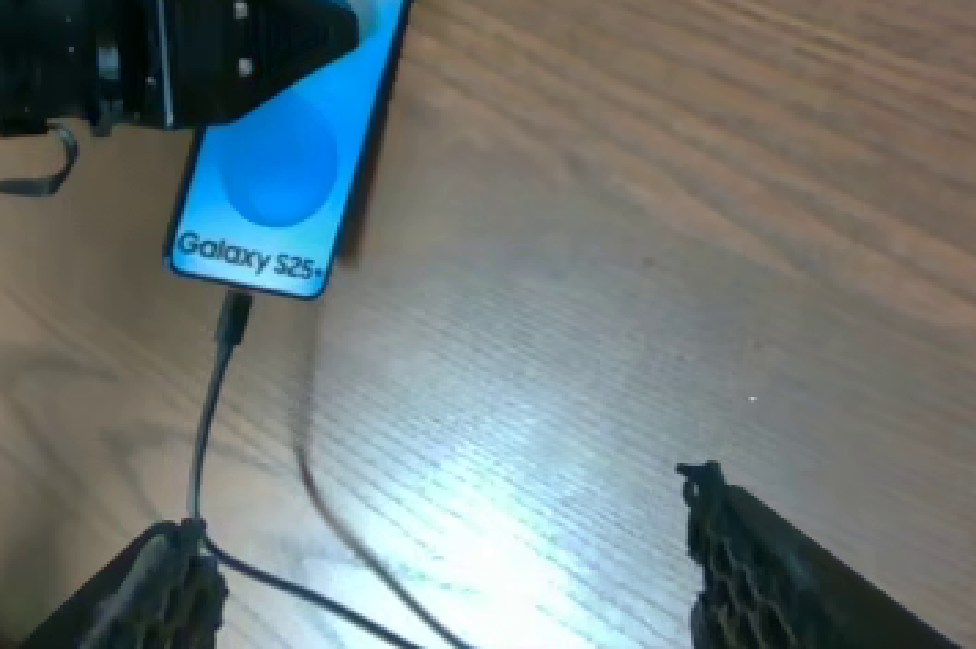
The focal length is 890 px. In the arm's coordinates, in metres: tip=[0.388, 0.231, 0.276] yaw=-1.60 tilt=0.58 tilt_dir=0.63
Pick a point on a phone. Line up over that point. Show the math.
Phone: pixel (275, 168)
Going straight down, the gripper lands at: (681, 350)
Offset right in the picture ≈ -0.158 m
Offset up in the picture ≈ 0.073 m
Picture right, in the arm's axes = (cos(yaw), sin(yaw)) = (cos(-1.60), sin(-1.60)) = (-0.029, -1.000)
Picture up, in the arm's axes = (-sin(yaw), cos(yaw)) = (1.000, -0.029)
Move = offset right × picture right + offset up × picture up = -0.158 × (-0.029, -1.000) + 0.073 × (1.000, -0.029) = (0.078, 0.156) m
New position = tip + move = (0.388, 0.231) + (0.078, 0.156) = (0.466, 0.387) m
Length of the move = √(0.078² + 0.156²) = 0.174 m
Lined up already (within 0.02 m)? 0.174 ≥ 0.02, so no
